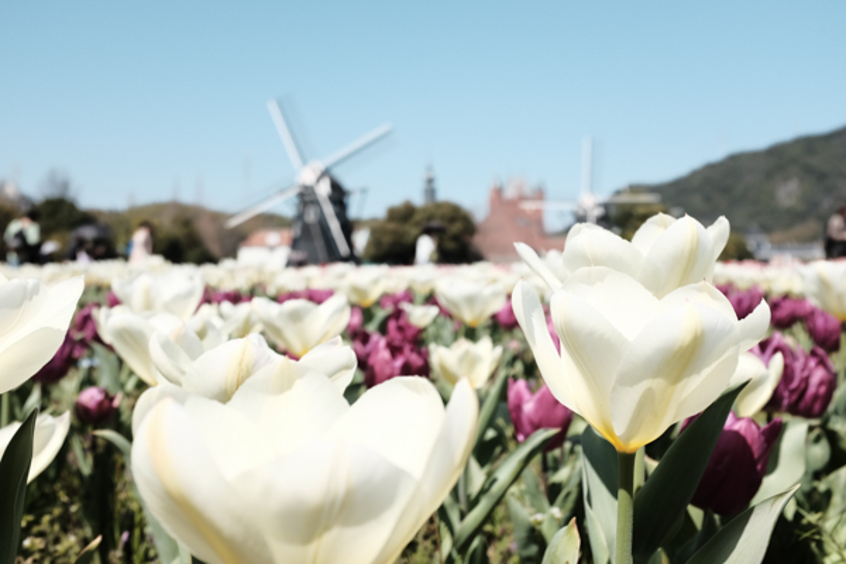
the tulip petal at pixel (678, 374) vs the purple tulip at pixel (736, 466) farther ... the purple tulip
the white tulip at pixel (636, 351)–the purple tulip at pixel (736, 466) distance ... 13.3 cm
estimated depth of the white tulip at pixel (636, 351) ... 32.2 cm
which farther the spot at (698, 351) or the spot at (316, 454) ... the spot at (698, 351)
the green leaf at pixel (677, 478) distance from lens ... 36.4 cm
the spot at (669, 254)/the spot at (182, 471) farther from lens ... the spot at (669, 254)
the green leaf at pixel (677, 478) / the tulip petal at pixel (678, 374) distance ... 5.9 cm
